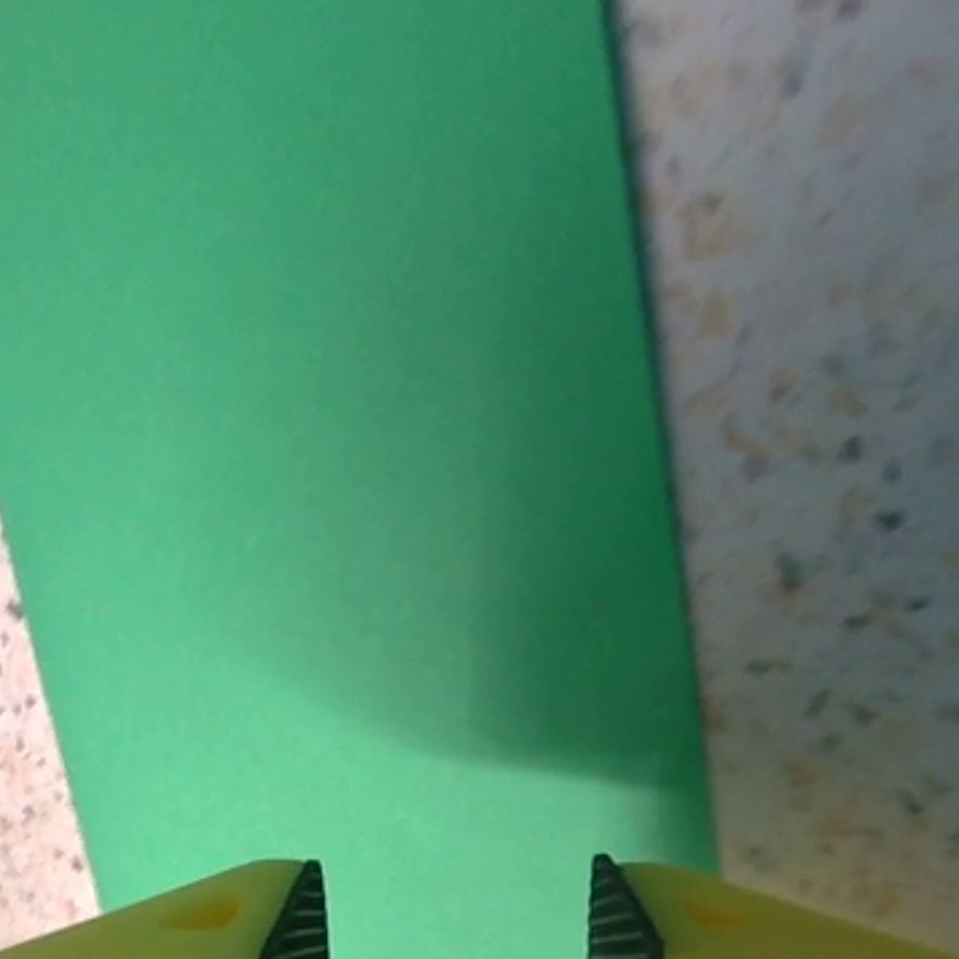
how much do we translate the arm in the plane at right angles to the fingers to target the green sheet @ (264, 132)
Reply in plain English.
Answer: Needs 1.8 cm left and 6.1 cm up to point at the green sheet.
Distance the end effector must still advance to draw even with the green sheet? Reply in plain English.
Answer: It's 3.6 cm.
